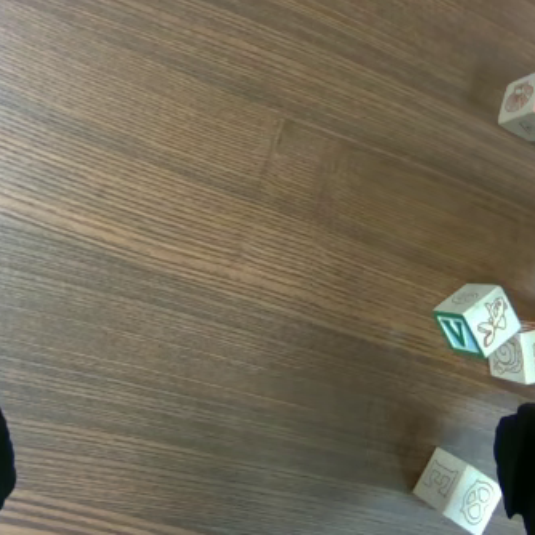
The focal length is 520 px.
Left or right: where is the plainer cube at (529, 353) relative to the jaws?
Right

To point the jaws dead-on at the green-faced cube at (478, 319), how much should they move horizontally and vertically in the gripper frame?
Right: 11.9 centimeters, down: 8.8 centimeters

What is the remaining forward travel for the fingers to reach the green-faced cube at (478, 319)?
16.7 centimeters

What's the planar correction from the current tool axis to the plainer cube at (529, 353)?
Right: 15.2 centimeters, down: 11.0 centimeters

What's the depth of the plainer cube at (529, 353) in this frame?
29.3 centimeters

